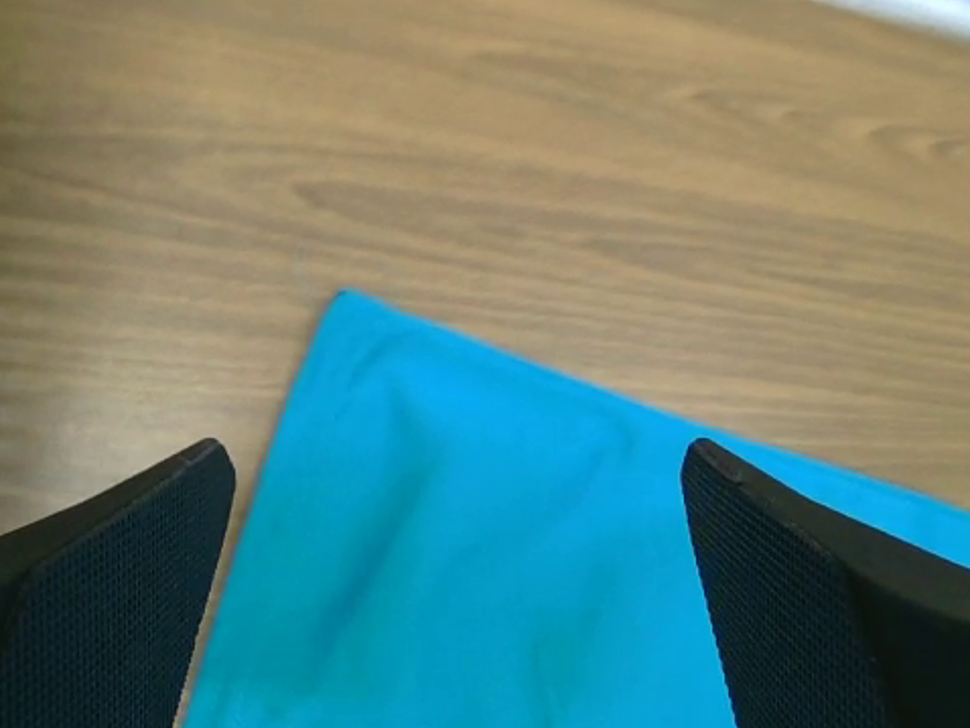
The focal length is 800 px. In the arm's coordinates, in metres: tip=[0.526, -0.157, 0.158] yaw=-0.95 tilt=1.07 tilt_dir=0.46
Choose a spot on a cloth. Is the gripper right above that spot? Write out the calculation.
Cloth: pixel (461, 641)
Spot straight below the gripper: (362, 476)
Error right in the picture ≈ 0.036 m
Error up in the picture ≈ -0.059 m
Picture right, in the arm's axes = (cos(yaw), sin(yaw)) = (cos(-0.95), sin(-0.95)) = (0.582, -0.813)
Picture up, in the arm's axes = (-sin(yaw), cos(yaw)) = (0.813, 0.582)
Move = error right · picture right + error up · picture up = 0.036 · (0.582, -0.813) + (-0.059) · (0.813, 0.582) = (-0.027, -0.064) m
Target = tip + move = (0.526, -0.157) + (-0.027, -0.064) = (0.499, -0.221) m
Distance to move = √((-0.027)² + (-0.064)²) = 0.069 m
Lined up (within 0.02 m)? 0.069 ≥ 0.02, so no
